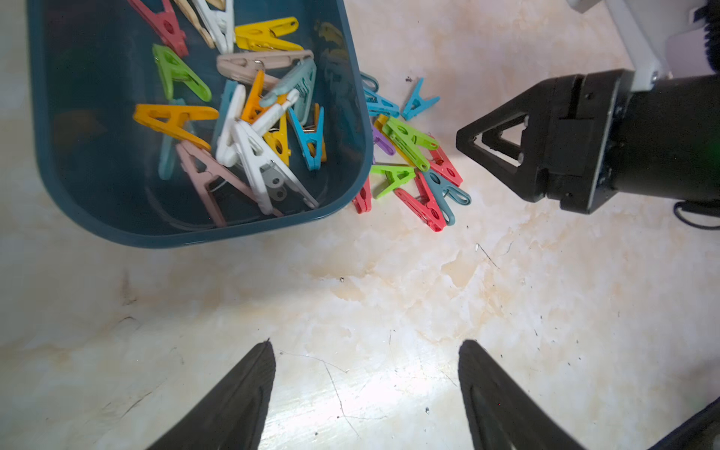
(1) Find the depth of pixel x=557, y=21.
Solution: 15.2 in
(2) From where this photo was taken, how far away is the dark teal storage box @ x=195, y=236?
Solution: 4.9 in
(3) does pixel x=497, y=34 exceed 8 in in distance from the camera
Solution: Yes
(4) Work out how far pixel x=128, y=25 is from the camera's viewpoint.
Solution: 7.2 in
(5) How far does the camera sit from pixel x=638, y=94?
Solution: 5.2 in
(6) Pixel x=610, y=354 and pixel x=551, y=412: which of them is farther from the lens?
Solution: Pixel x=610, y=354
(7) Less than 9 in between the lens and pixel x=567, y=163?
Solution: Yes
